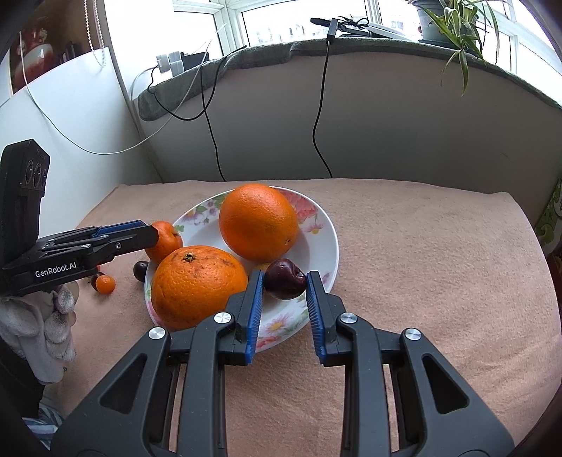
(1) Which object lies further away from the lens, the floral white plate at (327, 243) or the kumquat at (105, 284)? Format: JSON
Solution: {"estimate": "kumquat"}
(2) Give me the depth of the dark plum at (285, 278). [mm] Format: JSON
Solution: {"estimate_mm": 111}
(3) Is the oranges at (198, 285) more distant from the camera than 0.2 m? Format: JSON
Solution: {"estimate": false}
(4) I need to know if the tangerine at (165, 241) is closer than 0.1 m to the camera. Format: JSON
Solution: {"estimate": false}
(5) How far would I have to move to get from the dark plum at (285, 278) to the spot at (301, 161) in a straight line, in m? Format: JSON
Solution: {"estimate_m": 0.345}
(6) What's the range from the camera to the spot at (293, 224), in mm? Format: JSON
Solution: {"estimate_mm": 172}
